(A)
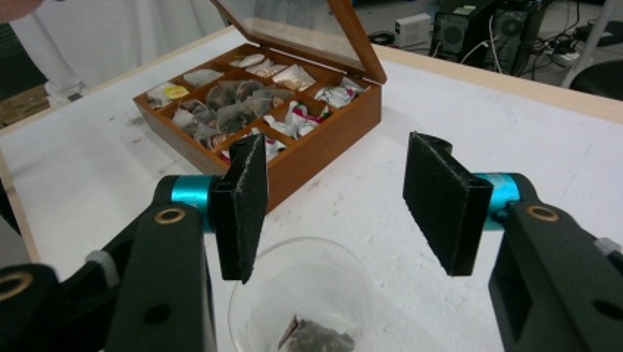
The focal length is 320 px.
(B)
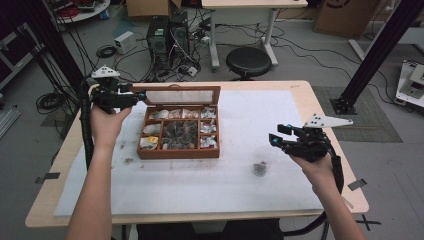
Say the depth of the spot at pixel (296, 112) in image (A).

From where the picture was taken, the spot at pixel (296, 112) in image (A) is about 349 millimeters away.

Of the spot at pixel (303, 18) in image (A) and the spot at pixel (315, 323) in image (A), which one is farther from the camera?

Seen from the camera, of the spot at pixel (315, 323) in image (A) and the spot at pixel (303, 18) in image (A) the further one is the spot at pixel (303, 18) in image (A).

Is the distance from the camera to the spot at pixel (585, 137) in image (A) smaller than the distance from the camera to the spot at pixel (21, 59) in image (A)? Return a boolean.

True

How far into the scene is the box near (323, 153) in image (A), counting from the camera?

Looking through the camera, the box near (323, 153) in image (A) is about 337 millimeters away.

